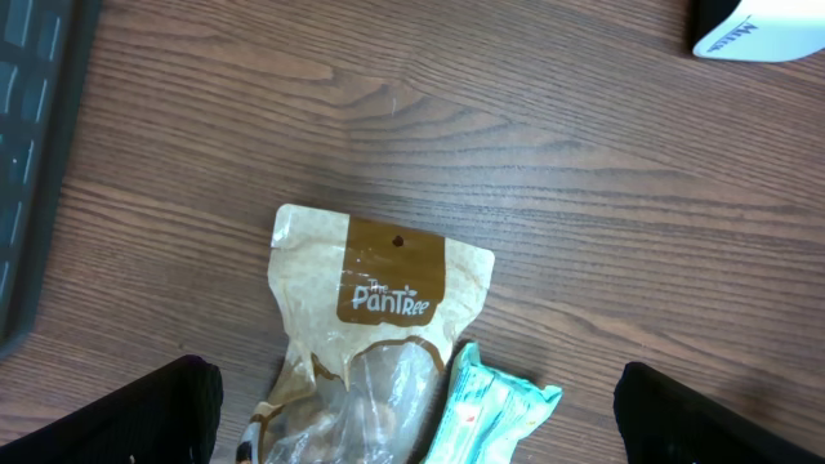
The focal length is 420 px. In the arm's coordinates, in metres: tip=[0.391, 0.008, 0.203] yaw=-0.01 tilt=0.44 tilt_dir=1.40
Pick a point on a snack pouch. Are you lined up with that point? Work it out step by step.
Snack pouch: at (379, 284)
Where the gripper would land: (392, 284)
Gap right in the picture ≈ -0.008 m
Gap up in the picture ≈ 0.000 m
Picture right, in the arm's axes = (cos(yaw), sin(yaw)) = (cos(-0.01), sin(-0.01)) = (1.000, -0.010)
Picture up, in the arm's axes = (-sin(yaw), cos(yaw)) = (0.010, 1.000)
Move = gap right × picture right + gap up × picture up = -0.008 × (1.000, -0.010) + 0.000 × (0.010, 1.000) = (-0.008, 0.000) m
Target = tip + move = (0.391, 0.008) + (-0.008, 0.000) = (0.383, 0.008) m
Distance to move = √((-0.008)² + 0.000²) = 0.008 m
Lined up (within 0.02 m)? 0.008 < 0.02, so yes
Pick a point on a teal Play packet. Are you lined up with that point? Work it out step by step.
Teal Play packet: at (499, 406)
Where the gripper would land: (392, 284)
Gap right in the picture ≈ 0.072 m
Gap up in the picture ≈ -0.084 m
Picture right, in the arm's axes = (cos(yaw), sin(yaw)) = (cos(-0.01), sin(-0.01)) = (1.000, -0.010)
Picture up, in the arm's axes = (-sin(yaw), cos(yaw)) = (0.010, 1.000)
Move = gap right × picture right + gap up × picture up = 0.072 × (1.000, -0.010) + (-0.084) × (0.010, 1.000) = (0.071, -0.085) m
Target = tip + move = (0.391, 0.008) + (0.071, -0.085) = (0.462, -0.077) m
Distance to move = √(0.071² + (-0.085)²) = 0.111 m
Lined up (within 0.02 m)? 0.111 ≥ 0.02, so no
